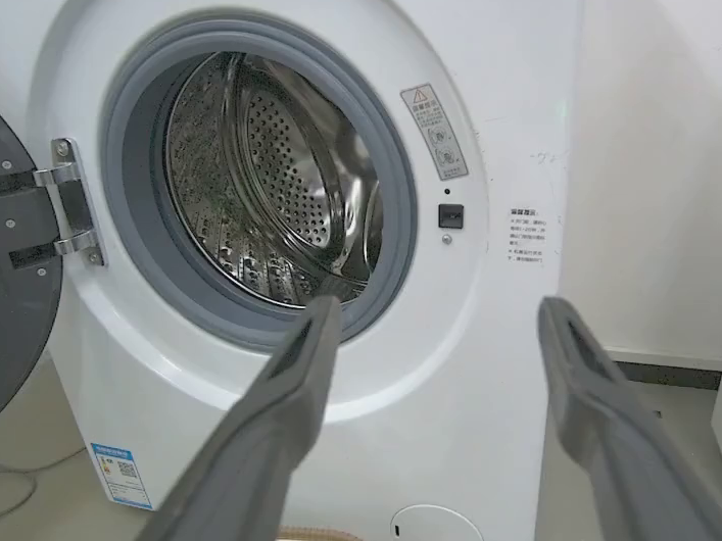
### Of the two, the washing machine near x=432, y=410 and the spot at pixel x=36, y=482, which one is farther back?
the spot at pixel x=36, y=482

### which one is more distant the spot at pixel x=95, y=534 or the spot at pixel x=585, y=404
the spot at pixel x=95, y=534

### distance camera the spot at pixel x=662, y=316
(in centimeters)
86.4 cm

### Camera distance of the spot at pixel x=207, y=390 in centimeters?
61.9 cm

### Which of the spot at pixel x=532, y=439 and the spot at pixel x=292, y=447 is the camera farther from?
the spot at pixel x=532, y=439

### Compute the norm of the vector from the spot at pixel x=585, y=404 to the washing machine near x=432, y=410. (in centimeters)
44.9 cm

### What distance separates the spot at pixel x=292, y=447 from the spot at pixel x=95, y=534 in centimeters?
84.7 cm

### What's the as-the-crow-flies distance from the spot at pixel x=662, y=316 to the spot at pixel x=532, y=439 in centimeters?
55.3 cm

